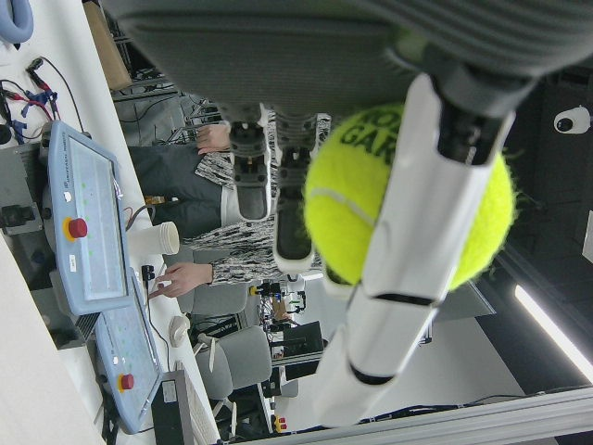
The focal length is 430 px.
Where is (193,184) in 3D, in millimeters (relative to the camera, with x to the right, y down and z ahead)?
(-334, -117, 1367)

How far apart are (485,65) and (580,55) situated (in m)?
0.013

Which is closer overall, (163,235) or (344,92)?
(344,92)

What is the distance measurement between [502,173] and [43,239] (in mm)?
709

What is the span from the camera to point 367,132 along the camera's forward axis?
0.095m

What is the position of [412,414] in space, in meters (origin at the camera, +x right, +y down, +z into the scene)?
(0.178, 0.301, 0.664)

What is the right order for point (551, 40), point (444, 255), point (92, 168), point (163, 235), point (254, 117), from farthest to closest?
point (163, 235) > point (92, 168) > point (254, 117) > point (444, 255) > point (551, 40)

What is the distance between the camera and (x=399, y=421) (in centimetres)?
64.8

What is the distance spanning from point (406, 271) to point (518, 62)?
0.129 ft

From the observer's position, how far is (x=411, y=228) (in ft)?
0.255

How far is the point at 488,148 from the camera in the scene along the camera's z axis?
2.79 inches

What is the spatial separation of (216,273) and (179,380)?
33.6 centimetres

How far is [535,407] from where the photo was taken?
65.0 cm

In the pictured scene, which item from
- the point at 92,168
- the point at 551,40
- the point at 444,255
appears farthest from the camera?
the point at 92,168

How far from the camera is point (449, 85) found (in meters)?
0.068

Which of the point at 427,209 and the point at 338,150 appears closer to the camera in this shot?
the point at 427,209

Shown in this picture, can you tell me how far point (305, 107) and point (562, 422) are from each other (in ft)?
2.457

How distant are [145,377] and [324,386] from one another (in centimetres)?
100.1

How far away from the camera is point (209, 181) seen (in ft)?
4.490

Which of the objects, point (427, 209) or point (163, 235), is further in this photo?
point (163, 235)

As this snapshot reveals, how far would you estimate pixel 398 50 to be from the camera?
7.5 centimetres

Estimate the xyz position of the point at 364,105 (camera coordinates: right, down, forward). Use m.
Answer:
(0.015, -0.026, 0.096)

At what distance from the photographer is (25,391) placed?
50.9 centimetres
